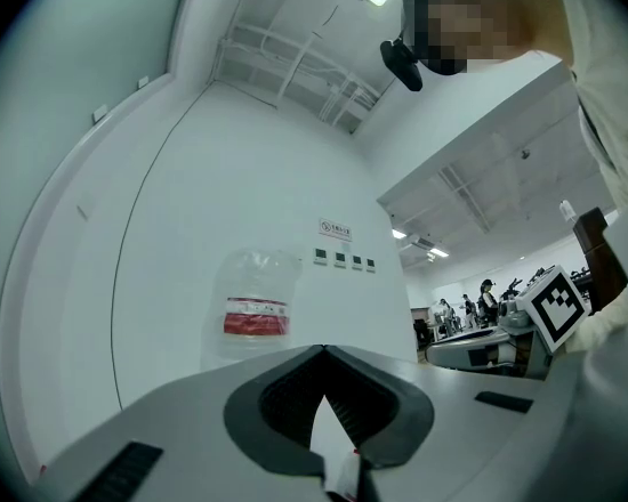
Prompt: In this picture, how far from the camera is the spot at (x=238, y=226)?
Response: Roughly 81.2 centimetres

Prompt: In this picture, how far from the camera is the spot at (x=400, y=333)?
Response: Roughly 105.8 centimetres

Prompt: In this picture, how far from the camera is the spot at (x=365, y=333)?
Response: Roughly 91.9 centimetres

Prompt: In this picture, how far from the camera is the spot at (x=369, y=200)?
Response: Roughly 153.9 centimetres

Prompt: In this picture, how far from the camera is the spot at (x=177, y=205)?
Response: Roughly 69.2 centimetres

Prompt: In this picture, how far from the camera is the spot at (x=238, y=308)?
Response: Roughly 44.8 centimetres

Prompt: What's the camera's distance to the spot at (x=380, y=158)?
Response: Roughly 168.6 centimetres

